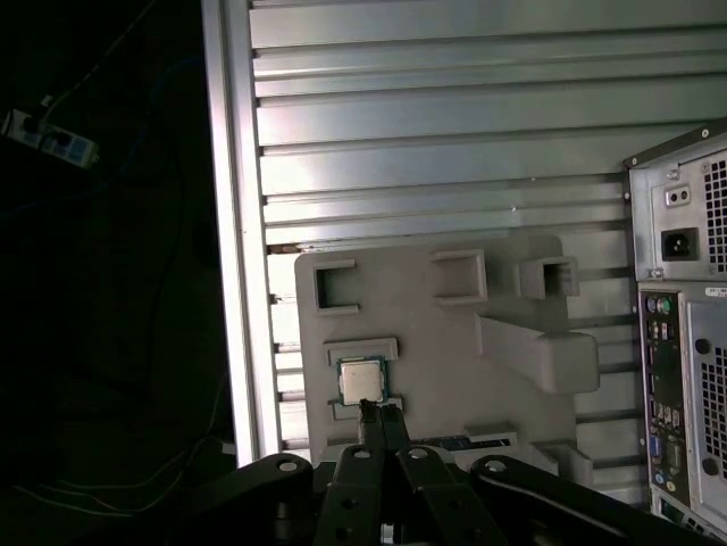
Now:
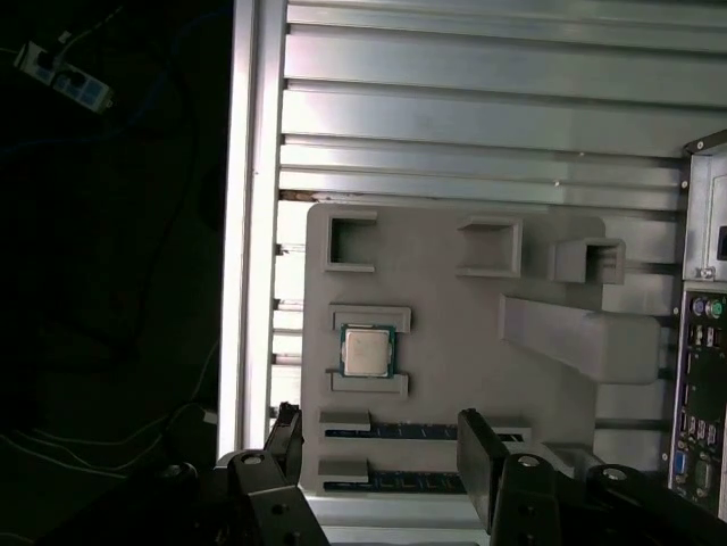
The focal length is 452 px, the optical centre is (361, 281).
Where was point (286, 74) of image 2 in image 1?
[261, 142]
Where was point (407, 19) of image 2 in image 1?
[362, 81]
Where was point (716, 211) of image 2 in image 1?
[656, 217]
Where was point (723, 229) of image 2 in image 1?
[663, 233]
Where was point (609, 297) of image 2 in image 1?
[573, 306]
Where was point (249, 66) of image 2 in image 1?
[227, 139]
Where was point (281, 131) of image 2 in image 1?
[262, 193]
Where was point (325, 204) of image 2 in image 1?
[309, 254]
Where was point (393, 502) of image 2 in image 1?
hidden
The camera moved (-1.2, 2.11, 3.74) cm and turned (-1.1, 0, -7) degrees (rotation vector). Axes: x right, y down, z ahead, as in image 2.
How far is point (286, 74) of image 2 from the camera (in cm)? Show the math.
In image 1: (261, 142)
Lens distortion: small
Corrected for the turn = (261, 142) rotated by (1.1, 0, 7) degrees = (279, 121)
Shift in y = 121 - 74 = 47 px
Pixels from centre = 121 - 281 = -160 px
Depth = (focal length * move down - pixels from centre * move ahead) / shift = (452 * 2.11 - (-160) * 3.74) / 47 = (953.72 - (-598.4)) / 47 = 1552.12 / 47 = 33.0 cm
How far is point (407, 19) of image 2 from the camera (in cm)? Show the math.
In image 1: (362, 81)
Lens distortion: small
Corrected for the turn = (362, 81) rotated by (1.1, 0, 7) degrees = (387, 72)
Shift in y = 72 - 19 = 53 px
Pixels from centre = 72 - 281 = -209 px
Depth = (focal length * move down - pixels from centre * move ahead) / shift = (452 * 2.11 - (-209) * 3.74) / 53 = (953.72 - (-781.66)) / 53 = 1735.38 / 53 = 32.7 cm
